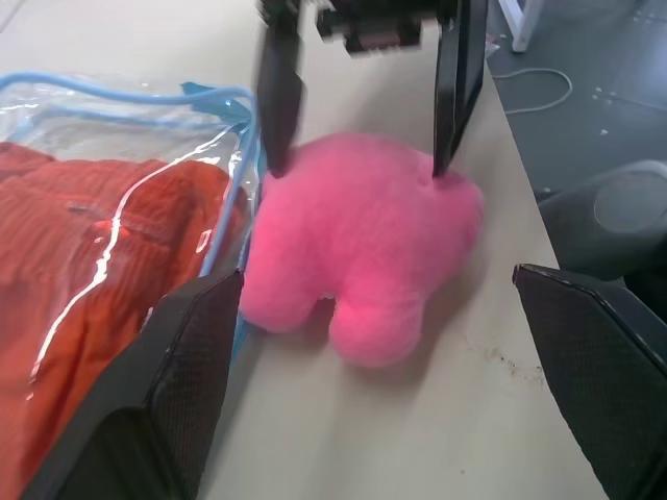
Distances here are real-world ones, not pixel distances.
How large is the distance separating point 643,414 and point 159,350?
7.3 cm

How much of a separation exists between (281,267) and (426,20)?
0.389 feet

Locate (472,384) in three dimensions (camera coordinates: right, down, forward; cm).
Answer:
(5.6, 5.3, 16.3)

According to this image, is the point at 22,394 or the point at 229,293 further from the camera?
the point at 22,394

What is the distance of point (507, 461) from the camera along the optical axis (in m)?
0.148

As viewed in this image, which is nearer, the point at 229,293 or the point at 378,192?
the point at 229,293

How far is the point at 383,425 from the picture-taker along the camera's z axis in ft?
0.523

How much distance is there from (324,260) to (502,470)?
10.0 centimetres

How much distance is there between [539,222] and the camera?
19.8 centimetres

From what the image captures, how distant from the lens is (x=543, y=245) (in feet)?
0.628

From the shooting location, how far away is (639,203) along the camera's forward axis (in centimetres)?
34.6

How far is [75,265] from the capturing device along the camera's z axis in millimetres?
171

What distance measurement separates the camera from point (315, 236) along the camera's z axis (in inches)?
6.13

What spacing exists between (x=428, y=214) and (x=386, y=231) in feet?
0.061

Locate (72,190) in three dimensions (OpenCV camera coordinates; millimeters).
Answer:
(-127, -30, 198)

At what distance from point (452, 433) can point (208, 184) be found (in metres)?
0.155

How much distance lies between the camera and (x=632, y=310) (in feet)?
0.224

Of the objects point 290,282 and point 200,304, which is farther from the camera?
point 290,282

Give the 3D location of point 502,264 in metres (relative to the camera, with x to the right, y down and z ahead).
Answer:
(0.078, 0.006, 0.188)

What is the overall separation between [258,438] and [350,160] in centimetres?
11.5

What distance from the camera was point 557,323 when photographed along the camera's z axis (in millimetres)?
82
